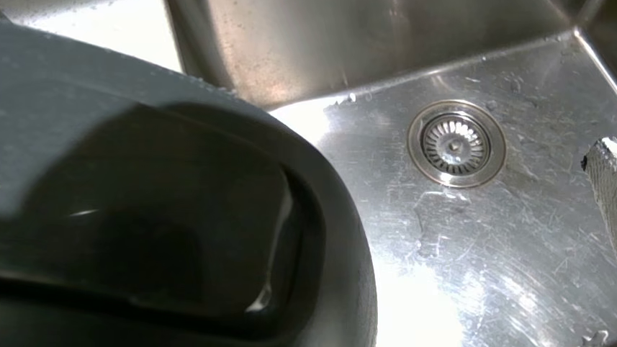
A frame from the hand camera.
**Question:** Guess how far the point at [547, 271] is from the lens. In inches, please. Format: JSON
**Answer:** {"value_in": 18.9}

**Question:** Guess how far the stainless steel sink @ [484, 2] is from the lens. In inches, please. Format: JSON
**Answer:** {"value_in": 20.4}

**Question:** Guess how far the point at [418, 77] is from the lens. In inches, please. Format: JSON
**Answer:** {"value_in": 23.5}

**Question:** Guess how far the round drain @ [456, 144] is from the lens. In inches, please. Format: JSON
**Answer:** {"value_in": 21.7}

